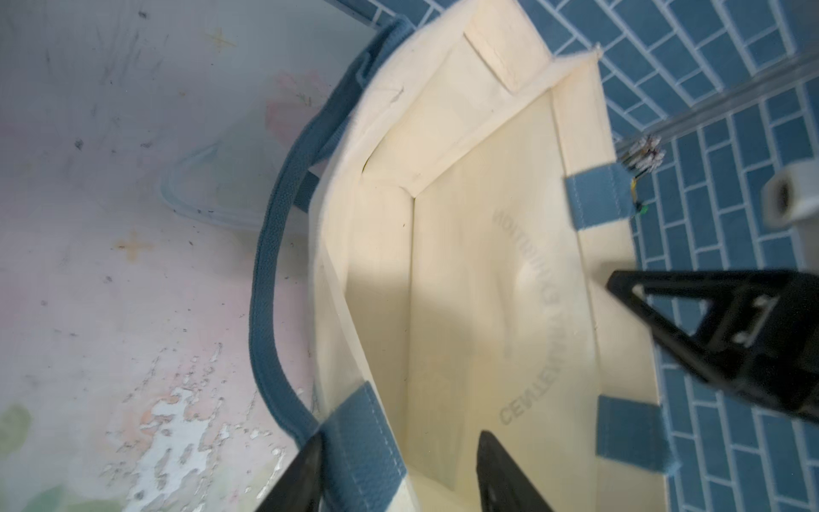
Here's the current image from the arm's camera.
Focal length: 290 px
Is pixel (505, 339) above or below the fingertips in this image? Above
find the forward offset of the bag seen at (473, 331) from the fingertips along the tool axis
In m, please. 0.154 meters
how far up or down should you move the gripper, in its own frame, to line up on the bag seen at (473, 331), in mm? Down by 81 millimeters
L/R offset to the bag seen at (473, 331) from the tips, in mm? Right by 68 millimeters
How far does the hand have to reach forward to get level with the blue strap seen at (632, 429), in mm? 52 millimeters
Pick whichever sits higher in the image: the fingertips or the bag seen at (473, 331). The bag seen at (473, 331)
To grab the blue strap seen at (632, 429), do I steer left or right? Right
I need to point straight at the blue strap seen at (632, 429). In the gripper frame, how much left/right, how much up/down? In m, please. Right by 0.141 meters, then down by 0.071 meters
